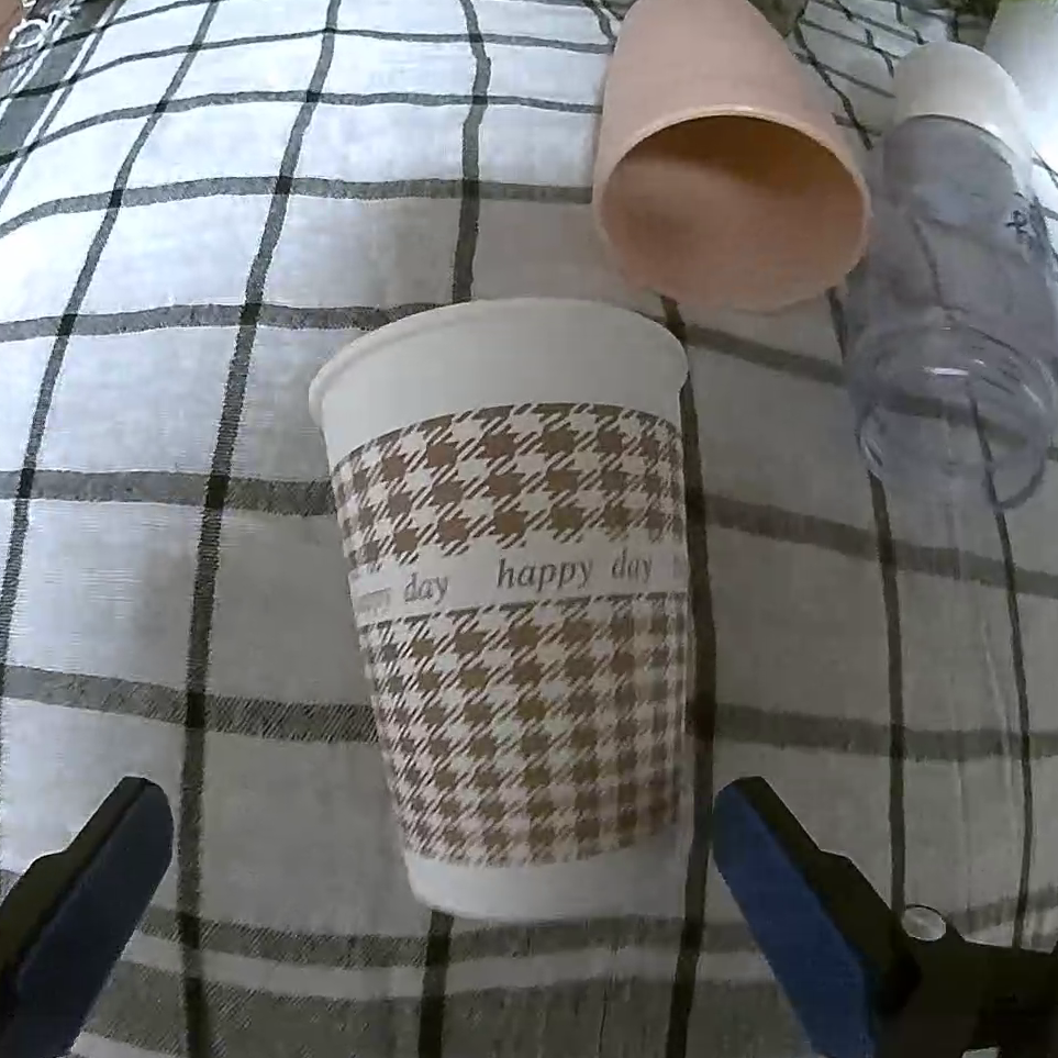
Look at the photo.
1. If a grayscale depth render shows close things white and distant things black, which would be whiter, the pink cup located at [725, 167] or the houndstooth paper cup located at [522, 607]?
The houndstooth paper cup.
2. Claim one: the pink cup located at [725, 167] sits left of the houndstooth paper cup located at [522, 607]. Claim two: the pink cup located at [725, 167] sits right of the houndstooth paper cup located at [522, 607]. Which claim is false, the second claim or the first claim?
The first claim.
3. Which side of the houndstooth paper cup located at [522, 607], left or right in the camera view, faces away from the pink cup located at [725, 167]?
Left.
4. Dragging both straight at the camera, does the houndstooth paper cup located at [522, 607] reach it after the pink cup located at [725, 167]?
No.
